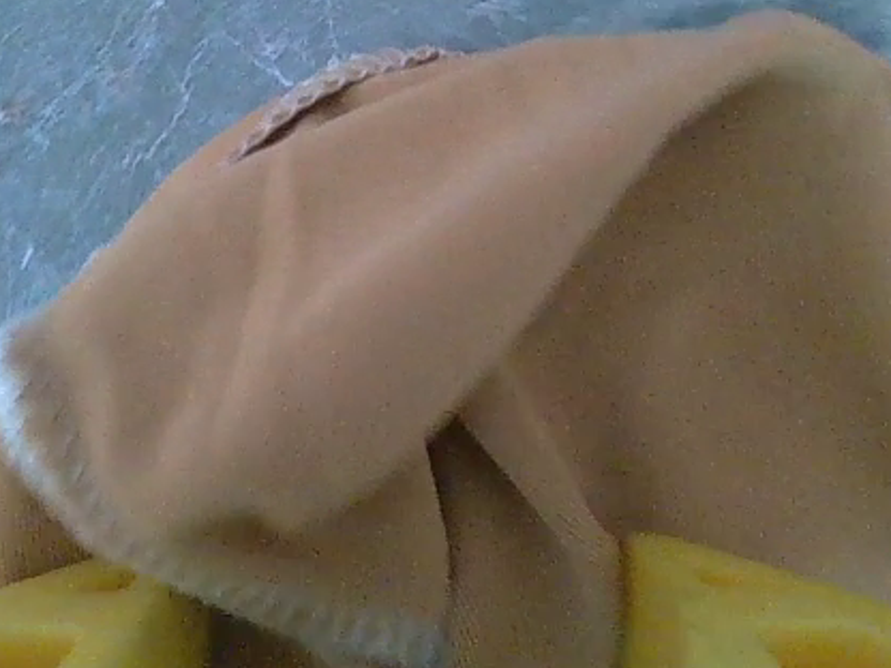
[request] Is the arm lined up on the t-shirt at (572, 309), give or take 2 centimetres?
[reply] nope
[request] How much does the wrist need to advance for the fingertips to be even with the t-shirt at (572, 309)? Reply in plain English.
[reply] Looking down the gripper's axis, the fingertips are behind the t-shirt at (572, 309) by 0.9 centimetres.
